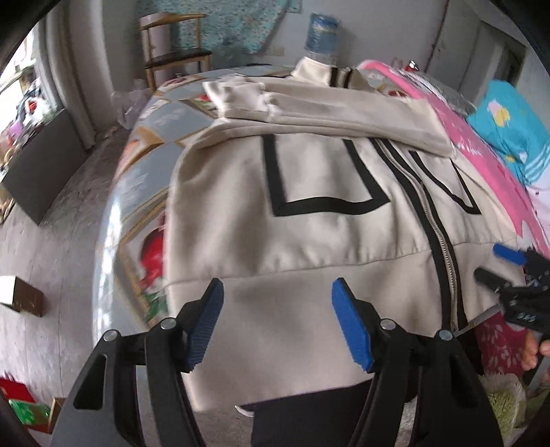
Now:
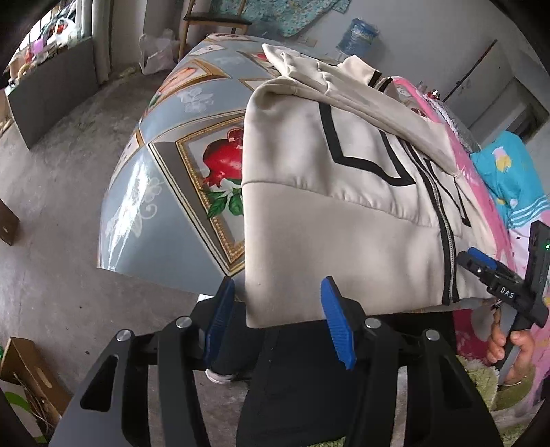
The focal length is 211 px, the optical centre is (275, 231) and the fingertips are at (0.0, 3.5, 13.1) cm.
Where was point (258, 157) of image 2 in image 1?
[174, 252]
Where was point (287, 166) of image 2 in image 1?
[204, 254]
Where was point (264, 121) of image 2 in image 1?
[186, 199]
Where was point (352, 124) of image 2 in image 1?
[304, 149]
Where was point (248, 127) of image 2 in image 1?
[169, 214]
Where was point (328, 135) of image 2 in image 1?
[271, 177]
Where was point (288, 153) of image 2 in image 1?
[209, 234]
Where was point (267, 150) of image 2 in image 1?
[184, 240]
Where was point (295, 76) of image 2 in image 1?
[231, 114]
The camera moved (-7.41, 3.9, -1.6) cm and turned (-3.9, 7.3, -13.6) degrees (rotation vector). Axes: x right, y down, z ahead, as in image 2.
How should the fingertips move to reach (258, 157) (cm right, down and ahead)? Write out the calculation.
Match in image 1: (174, 252)
Lens distortion: too large to triangulate
Depth by eye ~ 13.9 cm
Right of the camera ~ -1.1 cm
Down from the camera ~ -5.1 cm
Offset = (right, down, depth) - fingertips = (-1.1, -5.1, 13.9) - (0.0, 3.5, 13.1) = (-1.1, -8.6, 0.8) cm
Between the fingers? no
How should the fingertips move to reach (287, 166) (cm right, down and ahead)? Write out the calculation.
Match in image 1: (204, 254)
Lens distortion: small
With the camera's turn undone = (204, 254) rotated by (3.9, -7.3, 13.6) degrees = (171, 219)
Shift in x = 171 - 287 = -116 px
Pixels from centre = 171 - 275 = -104 px
Depth = (focal length * move right - pixels from centre * move ahead) / shift = (211 * (-7.41) - (-104) * (-1.6)) / (-116) = (-1563.51 - 166.4) / (-116) = -1729.91 / (-116) = 14.9 cm
Right of the camera = (x - centre x) * depth / focal length = (287 - 275) * 14.9 / 211 = 0.8 cm
Down from the camera = (y - centre y) * depth / focal length = (166 - 231) * 14.9 / 211 = -4.6 cm
Offset = (right, down, depth) - fingertips = (0.8, -4.6, 14.9) - (0.0, 3.5, 13.1) = (0.8, -8.1, 1.8) cm
Between the fingers? no
